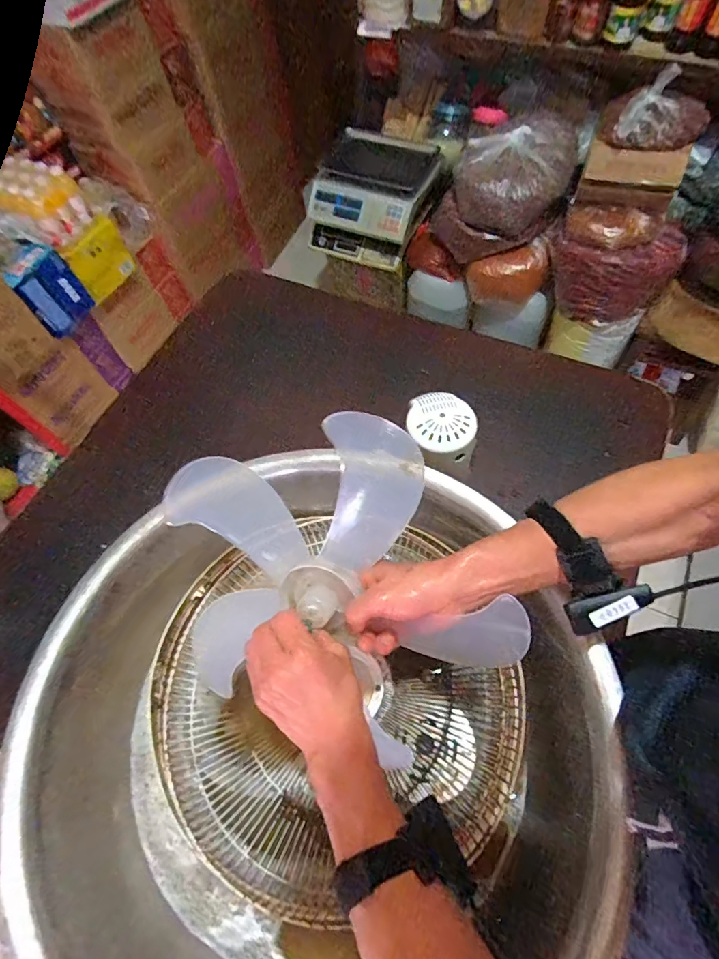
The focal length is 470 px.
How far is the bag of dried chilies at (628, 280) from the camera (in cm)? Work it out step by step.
Endpoints: (552, 258), (685, 258)
Actual span ≈ 35.3 cm
Span in the image = 685 − 552 = 133 px
Distance from the camera = focal length × actual span ÷ span in the image = 470 × 35.3 ÷ 133 = 124.7 cm
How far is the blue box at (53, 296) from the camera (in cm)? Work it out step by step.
Endpoints: (17, 246), (83, 320)
Actual span ≈ 28.9 cm
Span in the image = √((83 − 17)² + (320 − 246)²) = 99 px
Distance from the camera = focal length × actual span ÷ span in the image = 470 × 28.9 ÷ 99 = 137.2 cm
